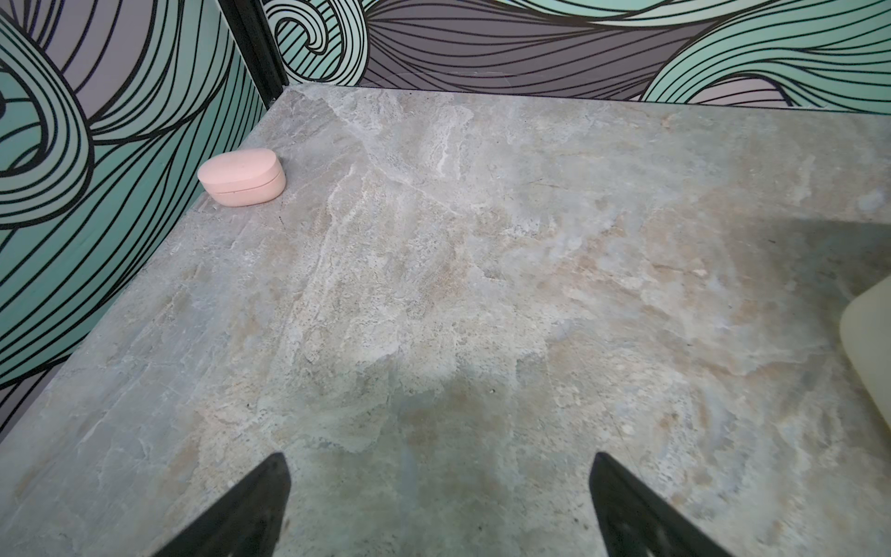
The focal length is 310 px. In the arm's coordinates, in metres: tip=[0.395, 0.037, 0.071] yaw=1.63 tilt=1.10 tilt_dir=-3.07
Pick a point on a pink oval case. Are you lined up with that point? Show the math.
Pink oval case: at (242, 177)
Where the gripper would land if it went straight down: (444, 486)
Gap right in the picture ≈ -0.152 m
Gap up in the picture ≈ 0.189 m
Picture right, in the arm's axes = (cos(yaw), sin(yaw)) = (cos(1.63), sin(1.63)) = (-0.059, 0.998)
Picture up, in the arm's axes = (-sin(yaw), cos(yaw)) = (-0.998, -0.059)
Move = gap right × picture right + gap up × picture up = -0.152 × (-0.059, 0.998) + 0.189 × (-0.998, -0.059) = (-0.180, -0.163) m
New position = tip + move = (0.395, 0.037) + (-0.180, -0.163) = (0.215, -0.126) m
Distance to move = √((-0.180)² + (-0.163)²) = 0.243 m
Lined up (within 0.02 m)? 0.243 ≥ 0.02, so no
